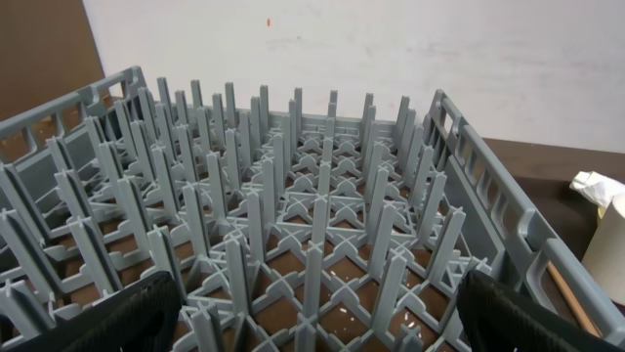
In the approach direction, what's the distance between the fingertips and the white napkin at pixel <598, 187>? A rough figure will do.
Around 0.26 meters
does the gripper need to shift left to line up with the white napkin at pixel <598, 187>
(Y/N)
N
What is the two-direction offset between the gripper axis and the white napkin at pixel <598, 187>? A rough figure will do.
Right 0.34 meters / down 0.10 meters
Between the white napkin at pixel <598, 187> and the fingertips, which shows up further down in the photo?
The fingertips
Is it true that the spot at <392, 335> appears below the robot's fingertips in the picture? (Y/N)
Y
